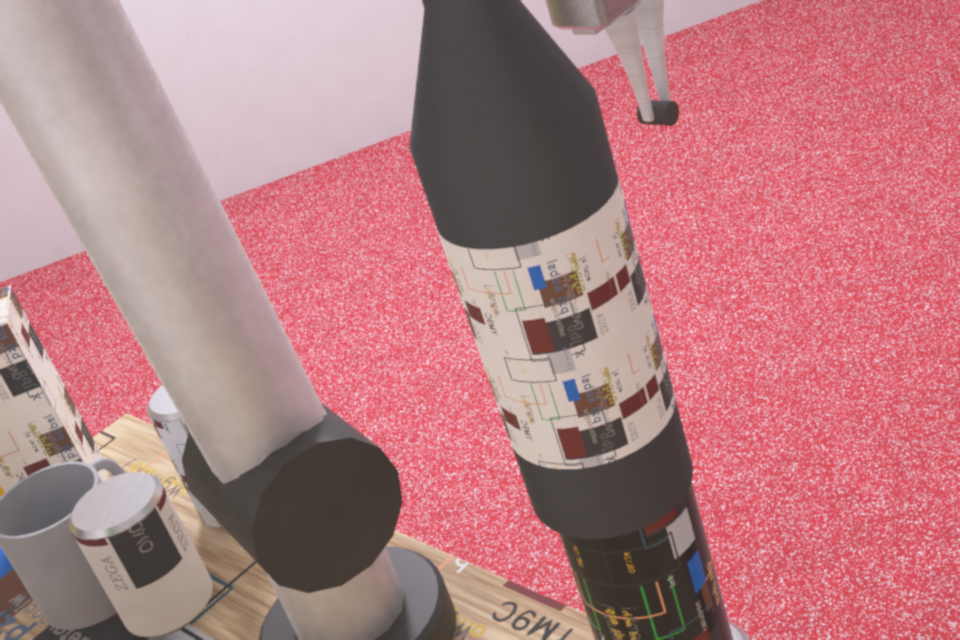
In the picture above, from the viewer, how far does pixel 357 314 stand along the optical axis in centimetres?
311.8

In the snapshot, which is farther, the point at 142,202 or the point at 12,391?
the point at 12,391

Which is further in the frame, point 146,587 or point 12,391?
point 12,391

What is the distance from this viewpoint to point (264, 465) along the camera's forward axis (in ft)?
2.747

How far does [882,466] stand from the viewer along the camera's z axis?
220.2 centimetres

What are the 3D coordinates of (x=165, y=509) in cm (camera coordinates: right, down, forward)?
(-23.5, 14.2, 102.2)

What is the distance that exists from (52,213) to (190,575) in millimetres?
2972

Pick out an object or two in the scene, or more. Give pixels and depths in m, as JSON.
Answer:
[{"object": "cap", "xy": [662, 113], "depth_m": 0.965}, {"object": "box", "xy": [34, 404], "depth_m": 1.155}]

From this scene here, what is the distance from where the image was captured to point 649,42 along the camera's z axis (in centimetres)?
95.8

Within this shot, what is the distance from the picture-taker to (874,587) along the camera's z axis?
6.536 feet

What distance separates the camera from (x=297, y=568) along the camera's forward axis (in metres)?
0.855

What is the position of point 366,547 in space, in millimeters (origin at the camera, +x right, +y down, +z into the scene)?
(-73, 146, 879)

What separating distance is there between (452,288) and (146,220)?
2347 millimetres

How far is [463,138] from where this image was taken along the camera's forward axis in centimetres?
50.4

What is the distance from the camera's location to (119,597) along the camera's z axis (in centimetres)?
103.0

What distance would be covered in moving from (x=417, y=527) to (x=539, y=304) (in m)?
1.916

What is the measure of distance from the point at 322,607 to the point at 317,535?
75 mm

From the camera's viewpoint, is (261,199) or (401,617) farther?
(261,199)
